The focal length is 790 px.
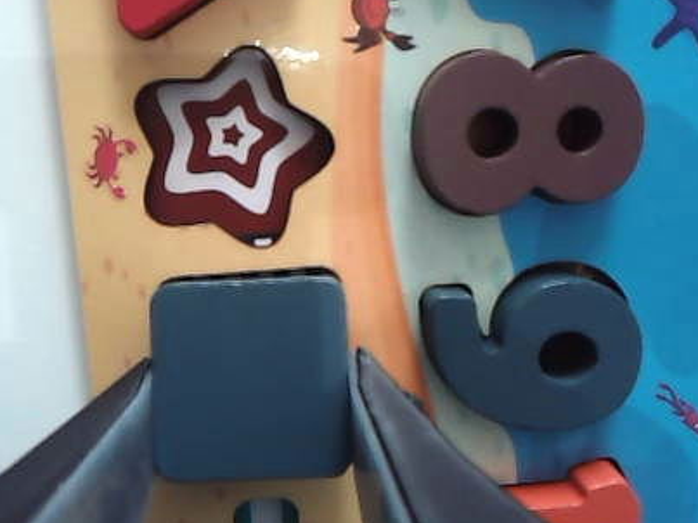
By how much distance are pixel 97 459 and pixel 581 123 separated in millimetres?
95

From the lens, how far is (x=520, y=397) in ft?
0.471

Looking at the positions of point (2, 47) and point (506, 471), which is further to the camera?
point (506, 471)

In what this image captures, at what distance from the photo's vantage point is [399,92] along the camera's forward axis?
0.136 meters

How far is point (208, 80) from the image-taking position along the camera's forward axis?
0.442 ft

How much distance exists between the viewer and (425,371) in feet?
0.482

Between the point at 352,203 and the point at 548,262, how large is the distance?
3.7 centimetres

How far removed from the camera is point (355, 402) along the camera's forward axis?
0.115 meters

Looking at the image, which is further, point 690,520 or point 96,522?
point 690,520

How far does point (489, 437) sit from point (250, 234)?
59mm

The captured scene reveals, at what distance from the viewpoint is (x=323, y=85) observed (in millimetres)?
135

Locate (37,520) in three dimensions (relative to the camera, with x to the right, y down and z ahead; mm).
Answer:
(-32, 27, 81)

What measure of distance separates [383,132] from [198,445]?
0.201 ft

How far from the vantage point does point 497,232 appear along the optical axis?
143 millimetres

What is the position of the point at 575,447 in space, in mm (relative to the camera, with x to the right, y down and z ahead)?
(43, 35, 154)

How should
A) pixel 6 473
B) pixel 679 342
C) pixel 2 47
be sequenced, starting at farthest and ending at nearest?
pixel 679 342 → pixel 2 47 → pixel 6 473

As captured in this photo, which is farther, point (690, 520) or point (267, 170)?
point (690, 520)

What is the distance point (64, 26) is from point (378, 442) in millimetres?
85

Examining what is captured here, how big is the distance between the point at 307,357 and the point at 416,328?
0.029m

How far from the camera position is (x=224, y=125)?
13.7 cm

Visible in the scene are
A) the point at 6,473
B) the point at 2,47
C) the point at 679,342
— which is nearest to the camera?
the point at 6,473

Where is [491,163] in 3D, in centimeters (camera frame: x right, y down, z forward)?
(2.4, -1.6, 13.3)

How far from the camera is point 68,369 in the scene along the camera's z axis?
5.57 inches
